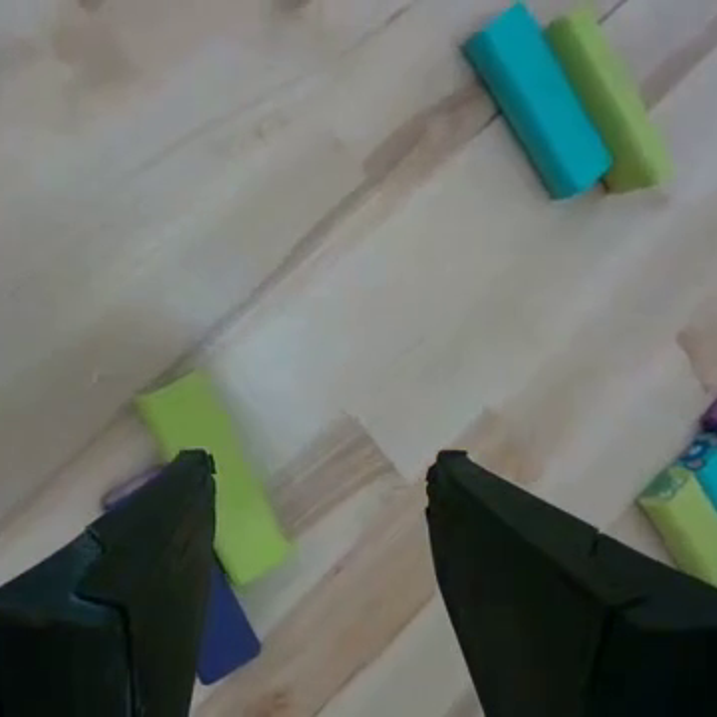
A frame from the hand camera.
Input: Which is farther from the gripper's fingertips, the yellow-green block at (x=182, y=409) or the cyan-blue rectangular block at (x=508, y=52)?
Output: cyan-blue rectangular block
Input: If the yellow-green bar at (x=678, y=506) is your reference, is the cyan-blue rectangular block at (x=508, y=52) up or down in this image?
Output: up
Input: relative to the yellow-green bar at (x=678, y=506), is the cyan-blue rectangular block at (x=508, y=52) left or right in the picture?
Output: left
